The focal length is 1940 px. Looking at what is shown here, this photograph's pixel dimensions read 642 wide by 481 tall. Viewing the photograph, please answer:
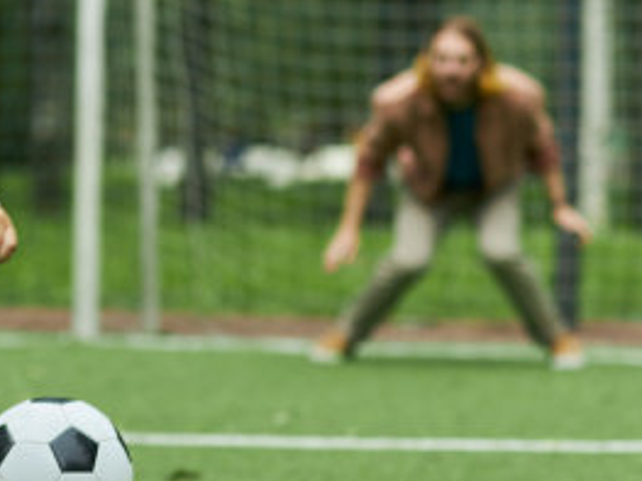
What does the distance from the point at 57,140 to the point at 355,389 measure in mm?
8732

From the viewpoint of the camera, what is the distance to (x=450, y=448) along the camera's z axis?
6.08 meters

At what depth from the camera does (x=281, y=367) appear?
8225 millimetres

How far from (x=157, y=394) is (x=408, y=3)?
18.4ft

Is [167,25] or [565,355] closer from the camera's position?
[565,355]

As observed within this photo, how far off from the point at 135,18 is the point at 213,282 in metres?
1.94

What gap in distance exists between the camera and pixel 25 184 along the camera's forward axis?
57.6 feet

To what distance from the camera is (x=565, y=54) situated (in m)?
9.98

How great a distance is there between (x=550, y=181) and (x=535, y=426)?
1.97 meters

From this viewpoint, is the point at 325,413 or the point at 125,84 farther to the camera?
the point at 125,84

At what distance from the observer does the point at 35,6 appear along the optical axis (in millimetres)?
16012

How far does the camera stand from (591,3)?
1170cm

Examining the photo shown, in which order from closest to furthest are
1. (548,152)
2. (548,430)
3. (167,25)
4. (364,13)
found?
(548,430) < (548,152) < (167,25) < (364,13)

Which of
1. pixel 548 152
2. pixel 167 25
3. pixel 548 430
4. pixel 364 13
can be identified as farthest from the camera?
pixel 364 13

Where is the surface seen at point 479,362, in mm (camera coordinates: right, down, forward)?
(695, 536, 8564)

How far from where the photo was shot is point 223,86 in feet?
35.4

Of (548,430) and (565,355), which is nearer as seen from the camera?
(548,430)

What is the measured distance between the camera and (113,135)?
10.5 m

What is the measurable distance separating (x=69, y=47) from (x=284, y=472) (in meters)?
12.7

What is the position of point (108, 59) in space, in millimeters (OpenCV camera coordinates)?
(-1140, -970, 10394)

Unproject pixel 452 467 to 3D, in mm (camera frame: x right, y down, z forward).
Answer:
(386, 665, 5712)

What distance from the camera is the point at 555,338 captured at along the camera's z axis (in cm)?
840

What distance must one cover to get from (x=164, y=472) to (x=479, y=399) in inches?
79.3
